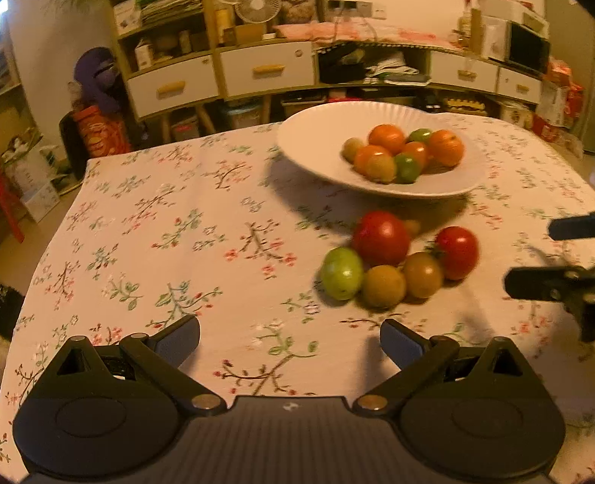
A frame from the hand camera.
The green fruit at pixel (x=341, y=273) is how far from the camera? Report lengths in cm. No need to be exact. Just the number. 17
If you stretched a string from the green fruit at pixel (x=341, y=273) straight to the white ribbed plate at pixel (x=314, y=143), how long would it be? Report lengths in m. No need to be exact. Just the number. 0.16
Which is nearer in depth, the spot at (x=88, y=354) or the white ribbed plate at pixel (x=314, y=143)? spot at (x=88, y=354)
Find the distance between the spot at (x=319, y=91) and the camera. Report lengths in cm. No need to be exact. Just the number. 108
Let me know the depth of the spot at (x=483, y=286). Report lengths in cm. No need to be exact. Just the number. 17
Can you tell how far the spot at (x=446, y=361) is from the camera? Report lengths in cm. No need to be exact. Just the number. 7
